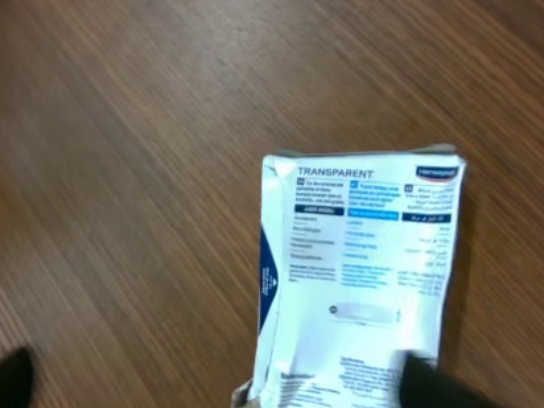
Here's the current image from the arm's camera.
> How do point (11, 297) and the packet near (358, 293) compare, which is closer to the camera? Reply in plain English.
Pretty sure it's the packet near (358, 293).
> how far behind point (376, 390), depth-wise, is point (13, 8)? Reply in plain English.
8.4 cm, approximately.
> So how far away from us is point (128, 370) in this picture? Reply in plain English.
I'd say 21.8 cm.
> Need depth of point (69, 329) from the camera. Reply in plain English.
About 22.7 cm.
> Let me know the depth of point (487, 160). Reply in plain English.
About 19.6 cm.
